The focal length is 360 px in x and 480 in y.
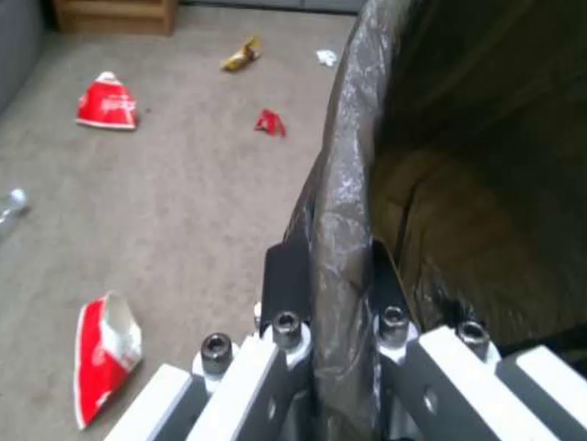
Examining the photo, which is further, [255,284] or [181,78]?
[181,78]

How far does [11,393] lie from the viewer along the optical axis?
47.4cm

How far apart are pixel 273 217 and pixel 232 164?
0.170m

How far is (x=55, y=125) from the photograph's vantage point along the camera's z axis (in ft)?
2.866

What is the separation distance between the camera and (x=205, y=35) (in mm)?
1329

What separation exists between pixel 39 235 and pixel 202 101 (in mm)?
508

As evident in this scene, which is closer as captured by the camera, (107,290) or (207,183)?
(107,290)

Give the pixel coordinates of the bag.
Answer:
(338, 272)

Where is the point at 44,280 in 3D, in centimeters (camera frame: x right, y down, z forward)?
(-40.5, 7.3, 58.8)

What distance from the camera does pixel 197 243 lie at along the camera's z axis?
685mm

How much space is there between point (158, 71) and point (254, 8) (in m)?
0.648

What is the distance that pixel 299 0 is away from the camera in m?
1.631

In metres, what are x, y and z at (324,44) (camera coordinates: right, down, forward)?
(0.118, -0.503, 1.412)

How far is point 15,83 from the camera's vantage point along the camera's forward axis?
966 millimetres

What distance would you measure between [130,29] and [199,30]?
0.245 meters

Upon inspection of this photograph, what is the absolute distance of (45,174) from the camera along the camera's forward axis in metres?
0.761

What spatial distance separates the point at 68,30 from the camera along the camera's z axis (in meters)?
1.248

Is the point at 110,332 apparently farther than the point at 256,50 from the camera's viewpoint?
No
